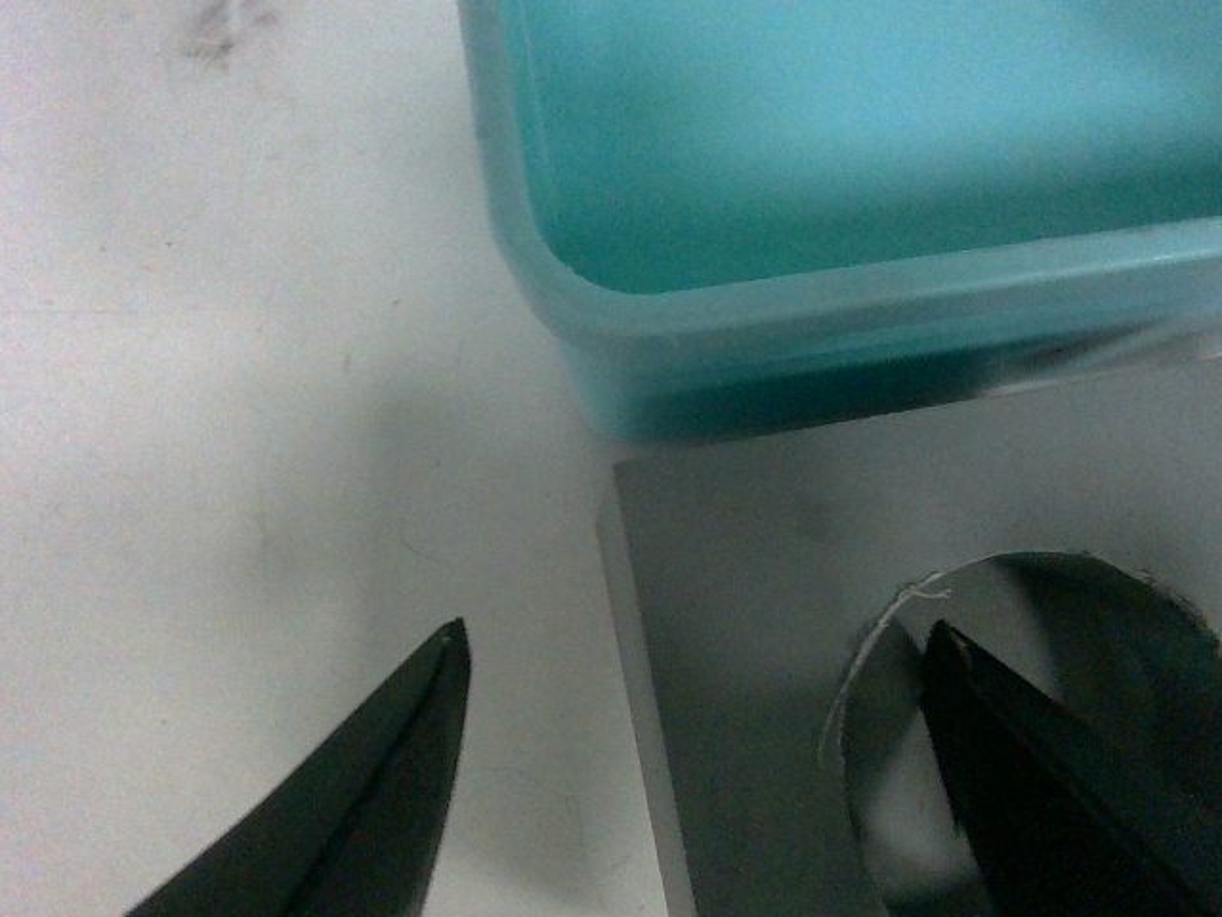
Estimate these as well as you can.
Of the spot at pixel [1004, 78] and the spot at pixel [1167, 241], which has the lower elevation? the spot at pixel [1004, 78]
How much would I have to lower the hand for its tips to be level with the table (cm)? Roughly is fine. 7 centimetres
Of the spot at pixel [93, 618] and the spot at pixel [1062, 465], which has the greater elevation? the spot at pixel [1062, 465]
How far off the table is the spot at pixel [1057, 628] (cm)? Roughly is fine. 7 centimetres
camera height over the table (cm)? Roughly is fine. 17 centimetres
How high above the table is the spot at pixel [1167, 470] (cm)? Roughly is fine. 8 centimetres
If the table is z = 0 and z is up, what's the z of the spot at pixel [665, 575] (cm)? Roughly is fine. 8 centimetres
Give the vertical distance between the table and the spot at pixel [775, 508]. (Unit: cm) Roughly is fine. 8 centimetres
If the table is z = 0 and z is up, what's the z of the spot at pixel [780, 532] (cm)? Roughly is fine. 8 centimetres
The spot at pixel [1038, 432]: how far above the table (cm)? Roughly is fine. 8 centimetres
